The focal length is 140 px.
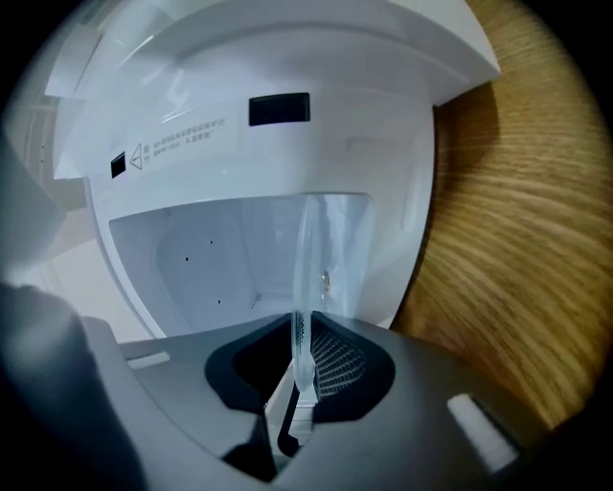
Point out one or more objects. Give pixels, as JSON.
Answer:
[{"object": "turntable plate", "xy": [305, 258]}]

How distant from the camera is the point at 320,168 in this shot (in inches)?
1.89

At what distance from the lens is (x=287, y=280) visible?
0.366 metres

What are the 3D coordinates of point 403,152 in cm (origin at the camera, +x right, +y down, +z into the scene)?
(3.8, -3.5, 4.4)

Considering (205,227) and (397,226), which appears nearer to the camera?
(397,226)

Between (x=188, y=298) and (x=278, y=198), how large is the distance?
23.3 centimetres

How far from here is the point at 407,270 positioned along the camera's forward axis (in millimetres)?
64

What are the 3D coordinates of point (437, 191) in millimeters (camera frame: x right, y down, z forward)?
(74, -29, 63)

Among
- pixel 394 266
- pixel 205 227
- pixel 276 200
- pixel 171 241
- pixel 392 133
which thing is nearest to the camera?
pixel 392 133

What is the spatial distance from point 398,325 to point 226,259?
11.45 inches

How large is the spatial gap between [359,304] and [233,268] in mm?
283

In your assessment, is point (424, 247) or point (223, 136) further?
point (424, 247)

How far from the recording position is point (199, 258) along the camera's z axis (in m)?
0.195

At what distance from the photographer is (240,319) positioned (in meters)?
0.288

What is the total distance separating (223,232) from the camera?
25.5 centimetres

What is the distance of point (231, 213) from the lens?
10.70 inches

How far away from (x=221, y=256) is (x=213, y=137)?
254 mm

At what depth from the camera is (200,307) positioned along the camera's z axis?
18.2cm
